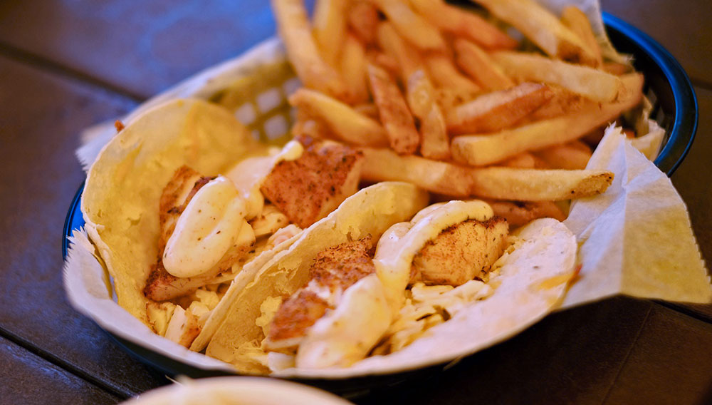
Ignore everything else; how wide is the crispy golden fry located at (483, 177)? Give it in m. Reply in plain English.
Just about 0.012 m.
Longest side of the crispy golden fry located at (483, 177) — how long? Give it in m. Reply in plain English.
Roughly 0.100 m at its longest.
what is distance of the crispy golden fry located at (483, 177) to the camera
Give it in m. Reply in plain English.
The crispy golden fry located at (483, 177) sits about 0.299 m away.
What gripper opening do I need for the seasoned fish piece located at (167, 226)? Give it in m. Reply in plain English.
About 0.036 m, judging by the image.
I need to know which of the flour tortilla located at (490, 314) and the seasoned fish piece located at (167, 226) is farther from the camera. Reply in plain English.
The seasoned fish piece is further away.
